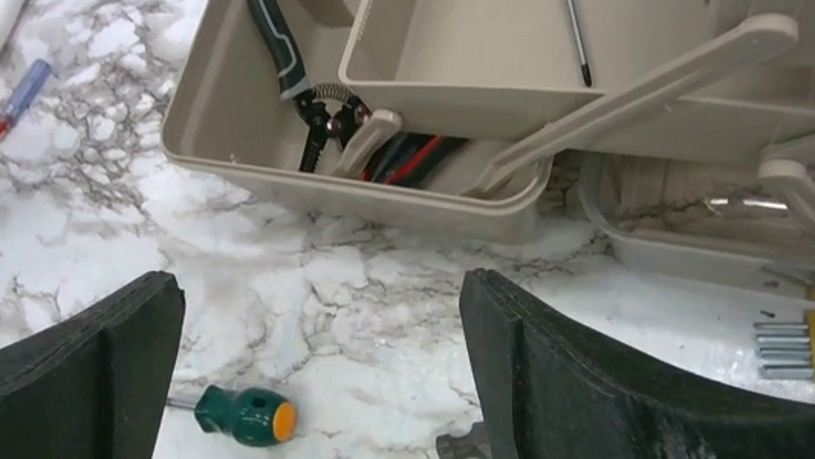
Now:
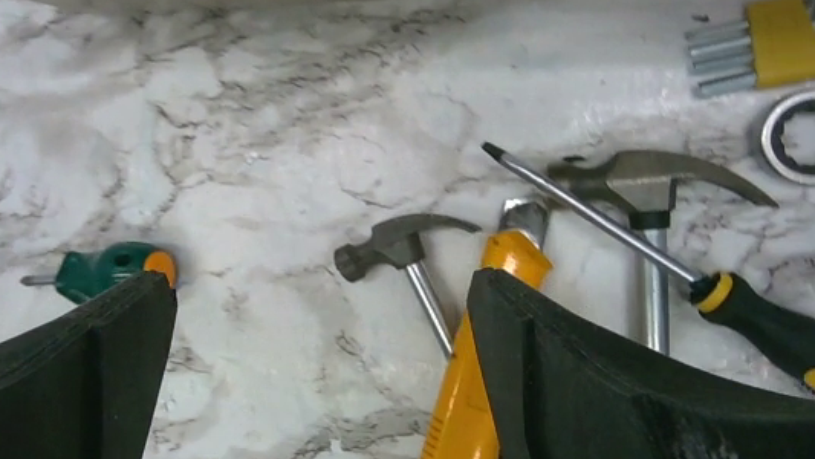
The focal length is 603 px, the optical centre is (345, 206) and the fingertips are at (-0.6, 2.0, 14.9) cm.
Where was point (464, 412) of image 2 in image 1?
out of view
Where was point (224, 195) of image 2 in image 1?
[349, 368]
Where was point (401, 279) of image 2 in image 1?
out of view
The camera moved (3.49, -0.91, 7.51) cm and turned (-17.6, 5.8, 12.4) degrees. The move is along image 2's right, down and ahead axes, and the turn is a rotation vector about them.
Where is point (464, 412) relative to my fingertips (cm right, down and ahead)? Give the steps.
Same point in image 1: out of view, so can't triangulate
Depth ~ 23.9 cm
Right of the camera = (x - centre x) * depth / focal length = (464 - 345) * 23.9 / 603 = 4.7 cm
Down from the camera = (y - centre y) * depth / focal length = (412 - 206) * 23.9 / 603 = 8.2 cm
From the fingertips = (right, down, depth) - fingertips = (4.7, 8.2, 23.9) - (-0.6, 2.0, 14.9) = (5.3, 6.2, 9.0) cm
Between the fingers? no
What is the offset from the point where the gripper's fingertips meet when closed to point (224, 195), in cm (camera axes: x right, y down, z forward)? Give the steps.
Same point in image 1: (349, 368)
Lens distortion: small
Corrected for the turn = (349, 368) rotated by (17.6, -5.8, -12.4) degrees = (303, 182)
Parallax in x = 303 - 224 = 79 px
Pixels from centre = 303 - 345 = -42 px
Depth = (focal length * move right - pixels from centre * move ahead) / parallax = (603 * 3.49 - (-42) * 7.51) / 79 = (2104.47 - (-315.42)) / 79 = 2419.89 / 79 = 30.6 cm
Right of the camera = (x - centre x) * depth / focal length = (224 - 345) * 30.6 / 603 = -6.1 cm
Down from the camera = (y - centre y) * depth / focal length = (195 - 206) * 30.6 / 603 = -0.6 cm
From the fingertips = (right, down, depth) - fingertips = (-6.1, -0.6, 30.6) - (-0.6, 2.0, 14.9) = (-5.5, -2.6, 15.7) cm
Between the fingers? no
